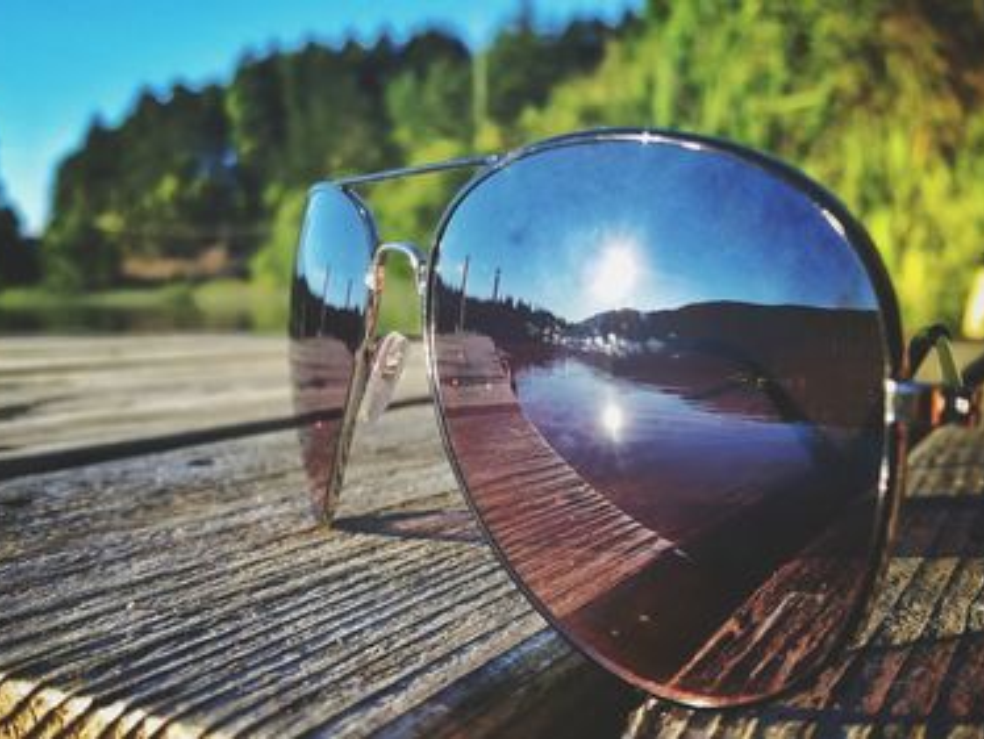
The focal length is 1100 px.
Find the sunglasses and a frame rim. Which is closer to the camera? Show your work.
Sunglasses: at (643, 393), depth ≈ 14.4 cm
Frame rim: at (893, 372), depth ≈ 11.4 cm
Depths: 11.4 < 14.4
Closer to the camera: frame rim
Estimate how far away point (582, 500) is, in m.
0.145
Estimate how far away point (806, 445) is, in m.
0.128
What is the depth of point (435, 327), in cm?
17.0
